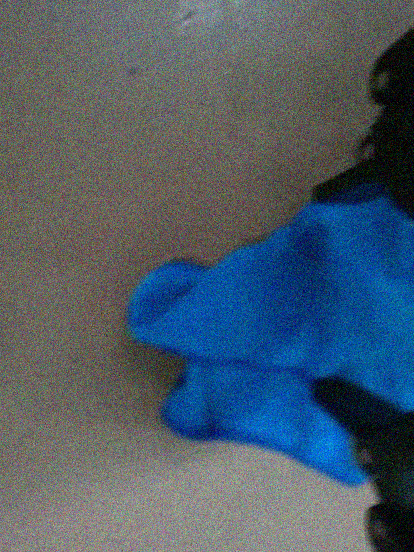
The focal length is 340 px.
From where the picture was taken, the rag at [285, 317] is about 14.4 cm away.
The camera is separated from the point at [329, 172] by 18.3 cm.
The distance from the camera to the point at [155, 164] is 15.0 cm.
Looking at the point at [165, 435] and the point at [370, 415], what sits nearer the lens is the point at [370, 415].
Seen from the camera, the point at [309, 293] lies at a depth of 14.8 cm.
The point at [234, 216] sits 16.3 cm from the camera.
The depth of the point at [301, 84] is 17.9 cm.
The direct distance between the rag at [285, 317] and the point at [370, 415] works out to 4.8 cm.
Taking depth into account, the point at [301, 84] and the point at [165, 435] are 19.0 cm apart.
